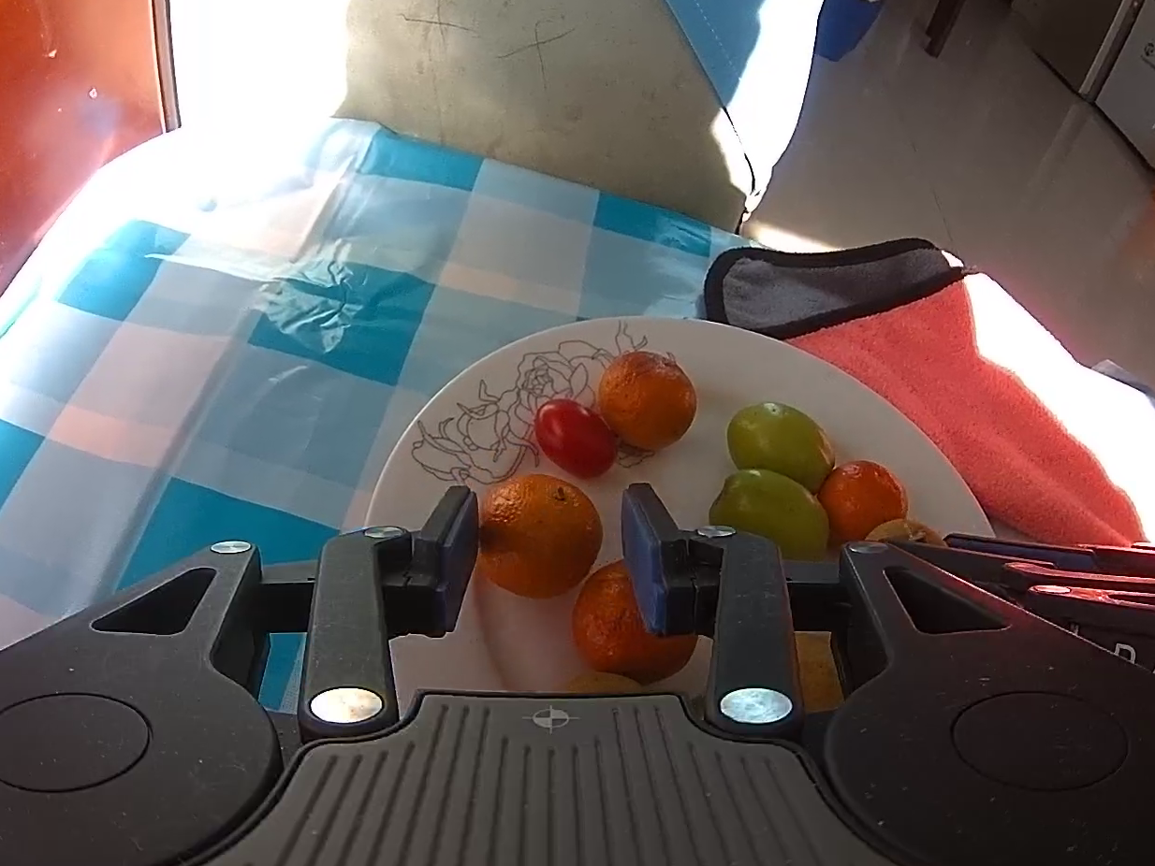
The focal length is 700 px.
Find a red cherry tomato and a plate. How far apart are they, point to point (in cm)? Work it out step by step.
Red cherry tomato: at (576, 437), depth ≈ 20.4 cm
Plate: at (471, 437), depth ≈ 20.5 cm
Gap across the image ≈ 3.1 cm
Depth gap = 20.5 − 20.4 = 0.1 cm
Straight-line distance = √(gap across the image² + depth gap²) = √(3.1² + 0.1²) = 3.1 cm
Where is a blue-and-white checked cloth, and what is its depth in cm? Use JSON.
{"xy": [211, 356], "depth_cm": 22.0}
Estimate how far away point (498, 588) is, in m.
0.174
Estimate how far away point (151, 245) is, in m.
0.254
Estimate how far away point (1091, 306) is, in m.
1.065
